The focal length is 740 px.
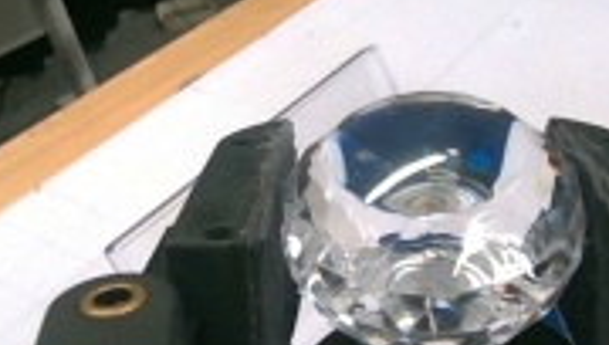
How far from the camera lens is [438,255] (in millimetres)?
77

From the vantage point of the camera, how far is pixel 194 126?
1.494 ft

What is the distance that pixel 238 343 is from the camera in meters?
0.079

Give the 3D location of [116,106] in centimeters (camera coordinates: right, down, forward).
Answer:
(-12.6, -4.4, 52.1)

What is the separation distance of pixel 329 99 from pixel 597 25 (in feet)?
0.902

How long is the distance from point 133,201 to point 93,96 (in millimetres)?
171

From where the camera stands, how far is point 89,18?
2273mm

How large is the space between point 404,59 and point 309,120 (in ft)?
0.730

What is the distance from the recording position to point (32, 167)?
0.476 metres

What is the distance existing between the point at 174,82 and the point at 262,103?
0.314 ft

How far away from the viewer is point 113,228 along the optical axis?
15.20 inches

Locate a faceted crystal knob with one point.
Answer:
[434, 228]

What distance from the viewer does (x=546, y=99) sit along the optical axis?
0.415 metres

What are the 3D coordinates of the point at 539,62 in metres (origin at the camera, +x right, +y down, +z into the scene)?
(0.146, -0.068, 0.449)

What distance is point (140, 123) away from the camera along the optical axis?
0.471 m
